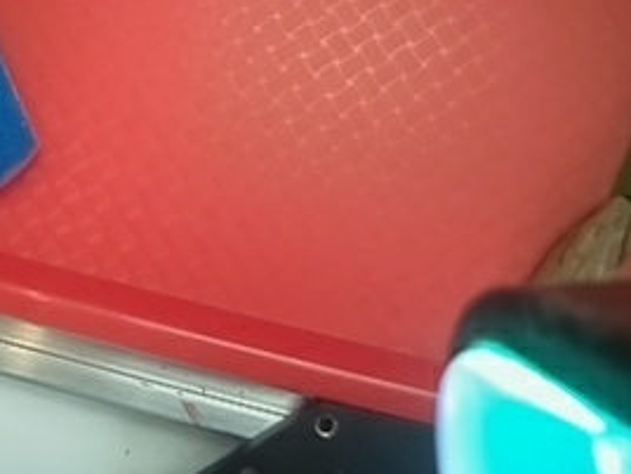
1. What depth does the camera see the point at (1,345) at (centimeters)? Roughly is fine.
26 cm.
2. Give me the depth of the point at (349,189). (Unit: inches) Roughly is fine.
11 in.
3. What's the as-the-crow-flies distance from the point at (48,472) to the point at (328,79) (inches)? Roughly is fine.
7 in.
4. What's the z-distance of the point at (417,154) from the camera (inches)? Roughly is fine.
11 in.
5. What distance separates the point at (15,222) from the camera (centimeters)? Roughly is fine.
26 cm.
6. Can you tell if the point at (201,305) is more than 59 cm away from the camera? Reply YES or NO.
NO.
